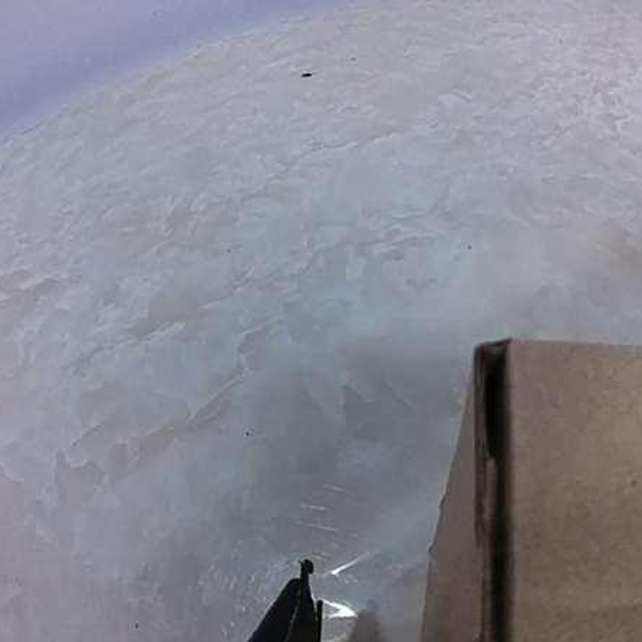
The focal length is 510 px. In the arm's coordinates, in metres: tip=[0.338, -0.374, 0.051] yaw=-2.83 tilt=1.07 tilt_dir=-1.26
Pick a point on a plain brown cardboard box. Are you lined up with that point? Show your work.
Plain brown cardboard box: pixel (608, 556)
Spot straight below the gripper: (390, 614)
Gap right in the image ≈ 0.022 m
Gap up in the image ≈ -0.006 m (measured in the arm's xy plane; from this camera angle, the point appears above the landing spot)
Image right, in the arm's axes = (cos(yaw), sin(yaw)) = (cos(-2.83), sin(-2.83)) = (-0.952, -0.307)
Image up, in the arm's axes = (-sin(yaw), cos(yaw)) = (0.307, -0.952)
Move = gap right * image right + gap up * image up = 0.022 * (-0.952, -0.307) + (-0.006) * (0.307, -0.952) = (-0.023, -0.001) m
Goal = tip + move = (0.338, -0.374) + (-0.023, -0.001) = (0.315, -0.375) m
Length of the move = sqrt((-0.023)^2 + (-0.001)^2) = 0.023 m
Lined up (within 0.02 m)? 0.023 >= 0.02, so no
